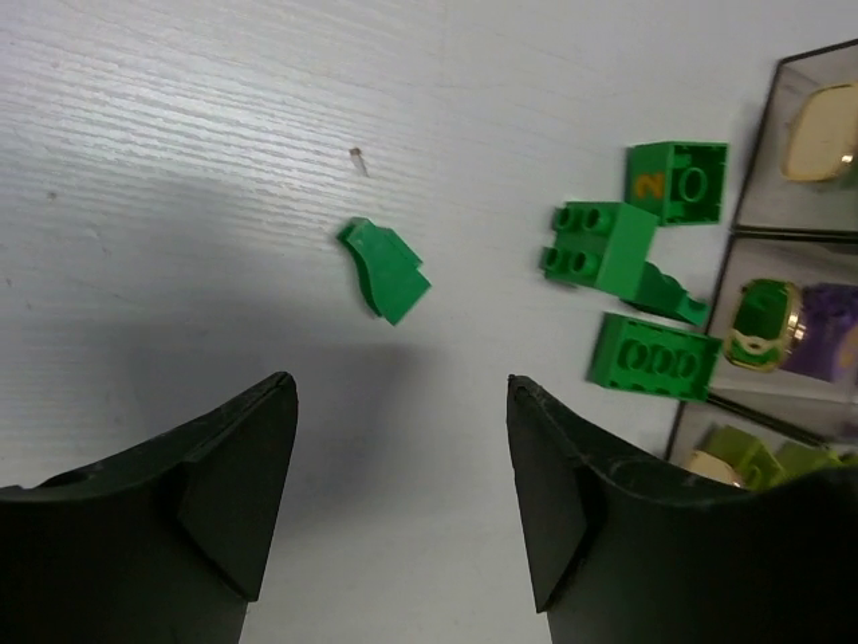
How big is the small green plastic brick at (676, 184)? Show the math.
Actual size ≈ 3.8 cm
Opposite edges: (626, 184), (723, 184)
Apparent size = 723 − 626 = 97 px
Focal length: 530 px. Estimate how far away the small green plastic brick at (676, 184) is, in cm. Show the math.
Depth = focal length × actual size ÷ apparent size = 530 × 3.8 ÷ 97 = 20.8 cm
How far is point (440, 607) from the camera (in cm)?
22.9
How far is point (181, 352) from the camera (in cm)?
16.6
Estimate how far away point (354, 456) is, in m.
0.197
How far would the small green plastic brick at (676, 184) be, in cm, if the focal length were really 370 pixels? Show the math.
Depth = focal length × actual size ÷ apparent size = 370 × 3.8 ÷ 97 = 14.5 cm
